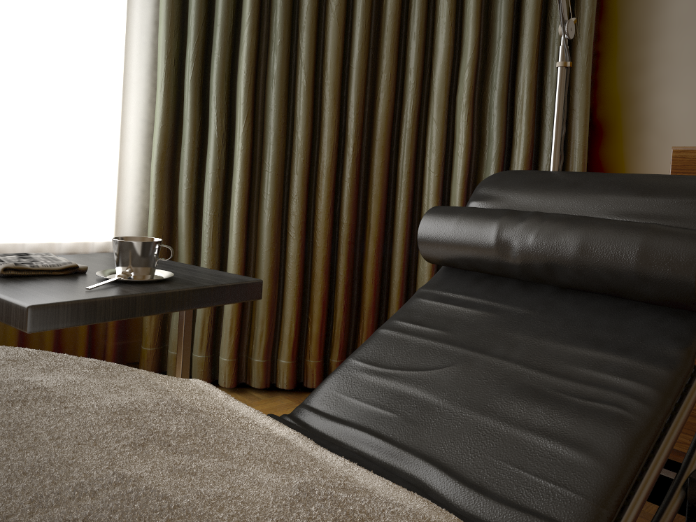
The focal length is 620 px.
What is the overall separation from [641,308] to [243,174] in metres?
1.38

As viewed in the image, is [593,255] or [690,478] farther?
[593,255]

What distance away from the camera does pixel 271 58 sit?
2060mm

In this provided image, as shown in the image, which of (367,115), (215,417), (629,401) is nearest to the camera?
(215,417)

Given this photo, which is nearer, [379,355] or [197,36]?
[379,355]

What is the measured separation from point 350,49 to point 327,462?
169 cm

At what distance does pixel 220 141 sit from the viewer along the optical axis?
2086mm

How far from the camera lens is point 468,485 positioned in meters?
0.88

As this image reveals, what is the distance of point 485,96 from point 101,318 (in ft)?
5.02

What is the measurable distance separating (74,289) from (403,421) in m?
0.62

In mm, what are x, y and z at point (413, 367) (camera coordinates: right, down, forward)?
(119, 191, 1138)

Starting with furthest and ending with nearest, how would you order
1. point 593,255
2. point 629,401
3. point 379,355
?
point 379,355, point 593,255, point 629,401

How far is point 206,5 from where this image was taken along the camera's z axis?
6.75 feet

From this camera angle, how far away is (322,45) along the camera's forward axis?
213 centimetres

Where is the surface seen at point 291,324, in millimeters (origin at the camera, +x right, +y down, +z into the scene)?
(-195, 216, 2150)

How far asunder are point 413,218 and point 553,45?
762 mm

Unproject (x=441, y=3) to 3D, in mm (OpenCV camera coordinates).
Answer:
(322, -889, 2065)

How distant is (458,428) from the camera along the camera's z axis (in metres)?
0.98

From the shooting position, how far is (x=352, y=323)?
90.3 inches

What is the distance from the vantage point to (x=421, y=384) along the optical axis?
109cm

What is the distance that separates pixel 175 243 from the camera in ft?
7.34

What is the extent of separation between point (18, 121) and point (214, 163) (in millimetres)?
610

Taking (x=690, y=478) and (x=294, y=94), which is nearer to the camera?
(x=690, y=478)
